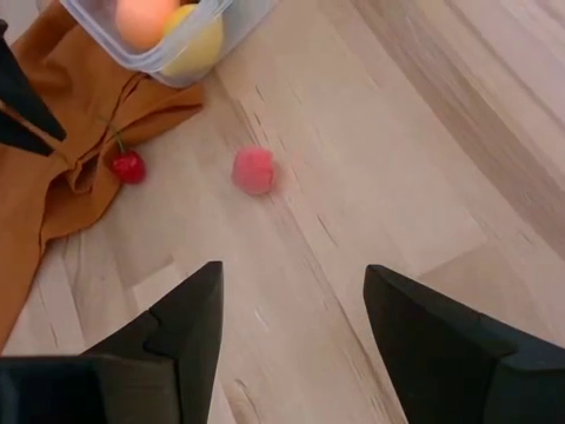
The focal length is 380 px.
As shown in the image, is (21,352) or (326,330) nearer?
(326,330)

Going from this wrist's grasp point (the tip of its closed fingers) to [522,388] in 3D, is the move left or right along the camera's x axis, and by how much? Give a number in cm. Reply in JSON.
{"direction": "right", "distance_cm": 3.3}

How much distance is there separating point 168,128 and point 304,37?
0.127m

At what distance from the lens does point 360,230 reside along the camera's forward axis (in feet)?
0.809

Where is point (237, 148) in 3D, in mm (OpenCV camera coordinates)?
(-34, -47, 284)

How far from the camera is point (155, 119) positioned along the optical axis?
0.958 feet

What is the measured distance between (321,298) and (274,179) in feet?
0.285

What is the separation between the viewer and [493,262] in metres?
0.225

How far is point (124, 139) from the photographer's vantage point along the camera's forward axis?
0.291 m

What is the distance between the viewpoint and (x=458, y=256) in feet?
0.754

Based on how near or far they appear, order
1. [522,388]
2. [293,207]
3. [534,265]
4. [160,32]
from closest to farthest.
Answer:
[522,388], [534,265], [293,207], [160,32]

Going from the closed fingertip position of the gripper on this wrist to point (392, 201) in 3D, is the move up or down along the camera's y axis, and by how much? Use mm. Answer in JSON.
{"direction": "up", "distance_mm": 26}

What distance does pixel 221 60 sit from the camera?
308 millimetres

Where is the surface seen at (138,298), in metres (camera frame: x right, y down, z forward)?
(-0.106, 0.063, 0.272)

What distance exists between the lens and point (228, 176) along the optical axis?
279mm

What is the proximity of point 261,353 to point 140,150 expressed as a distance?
0.609 ft

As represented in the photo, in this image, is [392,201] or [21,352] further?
[21,352]

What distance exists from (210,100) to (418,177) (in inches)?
6.54

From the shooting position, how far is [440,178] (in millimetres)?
243

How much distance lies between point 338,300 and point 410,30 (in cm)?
19.3

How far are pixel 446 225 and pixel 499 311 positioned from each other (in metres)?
0.054

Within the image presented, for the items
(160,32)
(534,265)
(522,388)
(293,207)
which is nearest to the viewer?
(522,388)

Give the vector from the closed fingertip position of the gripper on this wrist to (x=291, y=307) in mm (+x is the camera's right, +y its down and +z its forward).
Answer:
(4, 41, 135)

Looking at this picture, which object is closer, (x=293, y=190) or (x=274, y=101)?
(x=293, y=190)

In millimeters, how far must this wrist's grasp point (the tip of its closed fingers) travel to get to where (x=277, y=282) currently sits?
144

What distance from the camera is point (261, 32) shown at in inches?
12.05

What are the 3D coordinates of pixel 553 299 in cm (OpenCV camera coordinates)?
(14.3, 4.7, 21.4)
